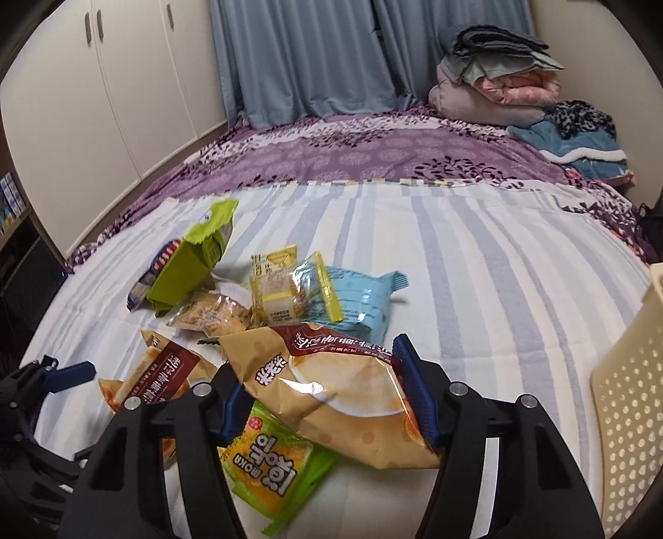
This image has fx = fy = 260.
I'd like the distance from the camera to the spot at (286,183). 24.2 inches
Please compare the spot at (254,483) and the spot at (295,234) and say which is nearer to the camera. the spot at (254,483)
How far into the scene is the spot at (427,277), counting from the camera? 9.0 inches
